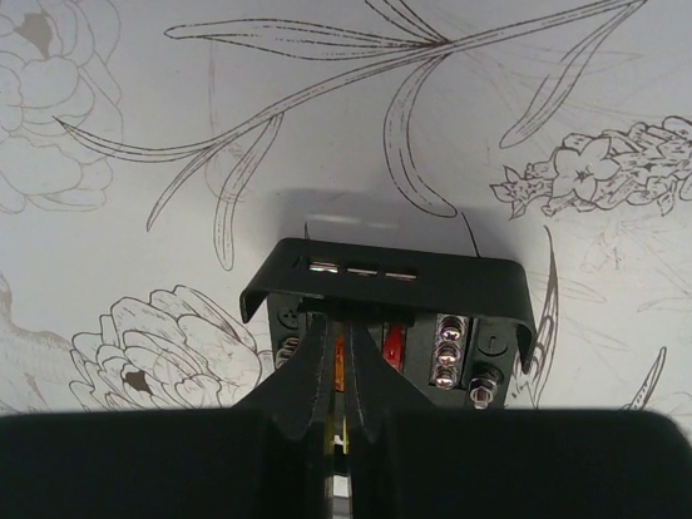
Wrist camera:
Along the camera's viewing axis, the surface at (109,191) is 182 mm out.
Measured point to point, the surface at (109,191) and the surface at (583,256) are 168 mm apart.
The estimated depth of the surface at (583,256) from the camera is 156 mm.
